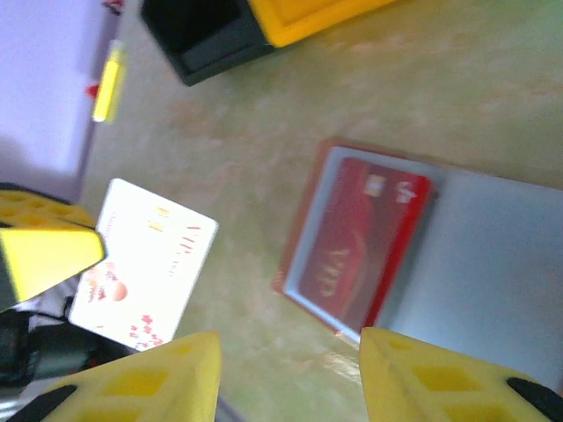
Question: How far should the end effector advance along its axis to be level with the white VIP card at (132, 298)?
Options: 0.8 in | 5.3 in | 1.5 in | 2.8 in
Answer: 2.8 in

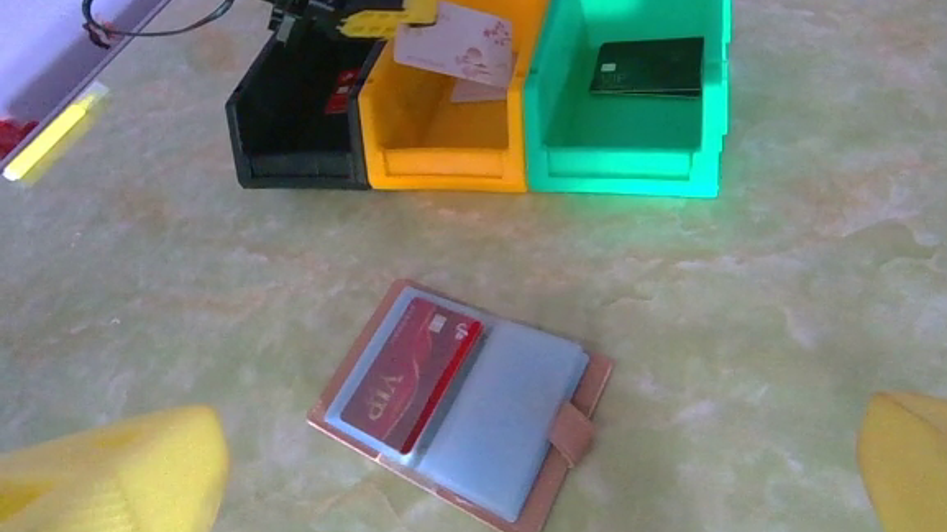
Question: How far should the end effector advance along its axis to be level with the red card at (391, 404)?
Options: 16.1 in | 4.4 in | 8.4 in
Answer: 8.4 in

